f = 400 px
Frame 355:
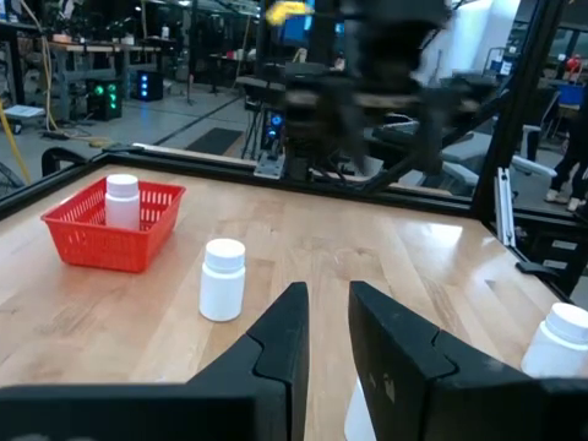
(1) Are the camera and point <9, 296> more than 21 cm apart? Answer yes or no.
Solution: yes
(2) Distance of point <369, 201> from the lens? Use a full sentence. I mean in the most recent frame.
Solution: Looking through the camera, point <369, 201> is about 75.9 cm away.
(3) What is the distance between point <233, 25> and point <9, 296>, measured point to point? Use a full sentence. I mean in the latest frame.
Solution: distance from point <233, 25> to point <9, 296> is roughly 445.4 cm
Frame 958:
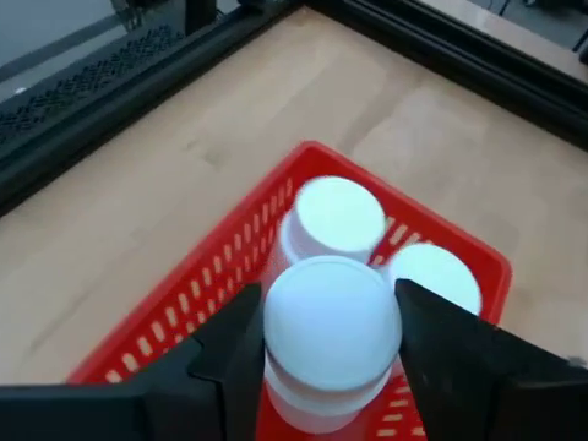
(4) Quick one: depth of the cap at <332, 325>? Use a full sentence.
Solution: The camera is separated from the cap at <332, 325> by 9.3 cm.
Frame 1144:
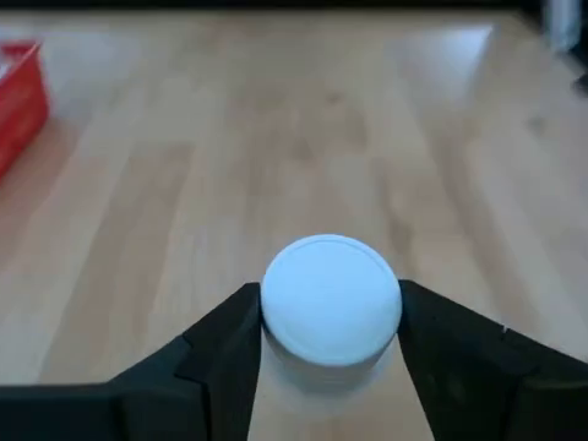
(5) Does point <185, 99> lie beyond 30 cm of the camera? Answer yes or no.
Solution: yes
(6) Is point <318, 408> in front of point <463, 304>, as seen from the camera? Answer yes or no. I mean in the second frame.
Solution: yes
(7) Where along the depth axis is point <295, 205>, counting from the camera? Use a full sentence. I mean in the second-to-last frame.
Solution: The distance from the camera to point <295, 205> is 15.2 cm.
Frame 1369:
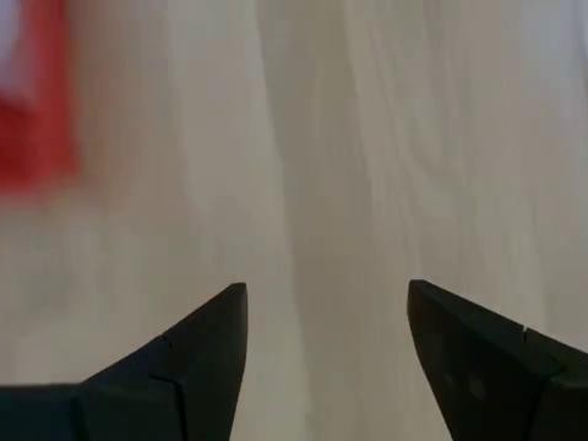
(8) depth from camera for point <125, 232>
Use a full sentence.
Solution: Looking through the camera, point <125, 232> is about 19.8 cm away.
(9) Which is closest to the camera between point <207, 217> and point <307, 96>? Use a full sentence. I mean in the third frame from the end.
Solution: Of point <307, 96> and point <207, 217>, the one nearer the lens is point <207, 217>.
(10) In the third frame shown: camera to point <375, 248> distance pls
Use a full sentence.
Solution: Point <375, 248> appears at a camera distance of 24.4 cm.
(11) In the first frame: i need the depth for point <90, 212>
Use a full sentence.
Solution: The depth of point <90, 212> is 47.5 cm.
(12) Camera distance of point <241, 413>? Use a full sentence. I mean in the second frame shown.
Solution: Looking through the camera, point <241, 413> is about 7.4 cm away.
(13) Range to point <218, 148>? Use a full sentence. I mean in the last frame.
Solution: By my estimate, point <218, 148> is 20.7 cm from the camera.
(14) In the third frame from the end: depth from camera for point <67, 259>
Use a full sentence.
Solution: By my estimate, point <67, 259> is 19.2 cm from the camera.
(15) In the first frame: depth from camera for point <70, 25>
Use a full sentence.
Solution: Along the camera's viewing axis, point <70, 25> is 333.2 cm out.
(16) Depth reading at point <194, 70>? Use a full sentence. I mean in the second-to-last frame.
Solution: Measured from the camera, point <194, 70> is 40.1 cm away.
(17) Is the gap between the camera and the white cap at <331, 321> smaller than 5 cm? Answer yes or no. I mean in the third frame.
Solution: no
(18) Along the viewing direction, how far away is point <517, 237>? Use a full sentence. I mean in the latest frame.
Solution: By my estimate, point <517, 237> is 22.6 cm from the camera.
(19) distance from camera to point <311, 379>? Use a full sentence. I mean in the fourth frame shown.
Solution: From the lens, point <311, 379> is about 20.5 cm away.
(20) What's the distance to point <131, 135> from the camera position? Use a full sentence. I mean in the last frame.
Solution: Relative to the camera, point <131, 135> sits at a depth of 20.2 cm.
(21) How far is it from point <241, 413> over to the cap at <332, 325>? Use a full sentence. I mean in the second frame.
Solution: The distance from point <241, 413> to the cap at <332, 325> is 2.9 cm.
